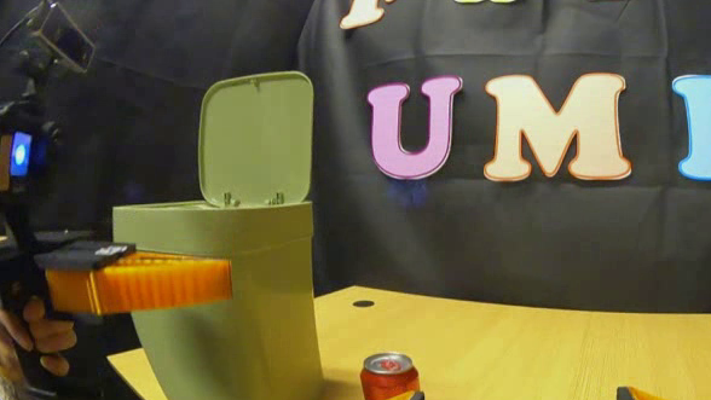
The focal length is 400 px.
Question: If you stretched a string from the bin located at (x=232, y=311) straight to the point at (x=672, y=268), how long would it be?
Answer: Around 0.875 meters, point to point.

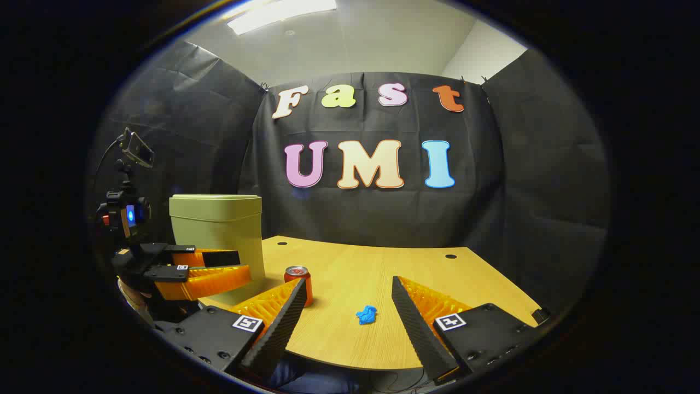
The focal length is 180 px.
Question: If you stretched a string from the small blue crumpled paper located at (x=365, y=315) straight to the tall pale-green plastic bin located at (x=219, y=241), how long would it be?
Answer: Around 0.341 meters, point to point.

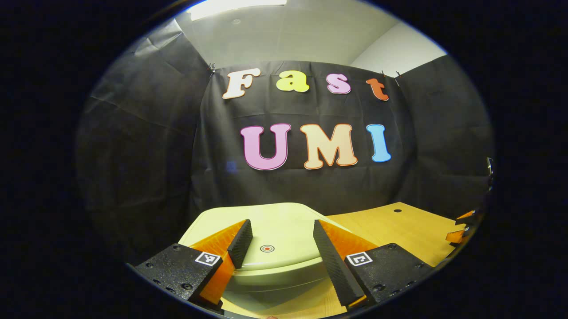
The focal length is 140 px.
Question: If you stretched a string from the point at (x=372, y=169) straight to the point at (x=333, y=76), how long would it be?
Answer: Around 0.808 meters, point to point.

